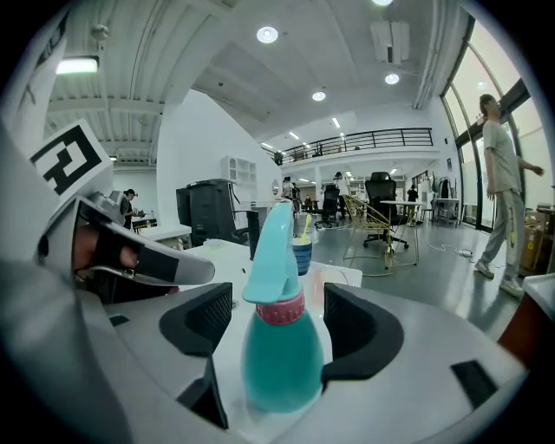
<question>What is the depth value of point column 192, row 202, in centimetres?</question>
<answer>158.6</answer>
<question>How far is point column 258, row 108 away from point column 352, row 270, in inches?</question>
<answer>268.7</answer>
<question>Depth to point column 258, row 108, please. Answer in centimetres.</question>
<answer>476.1</answer>
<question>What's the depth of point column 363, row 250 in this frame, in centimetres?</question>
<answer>155.4</answer>
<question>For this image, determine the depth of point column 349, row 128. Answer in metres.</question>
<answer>4.424</answer>
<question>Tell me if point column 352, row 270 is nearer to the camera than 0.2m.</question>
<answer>No</answer>
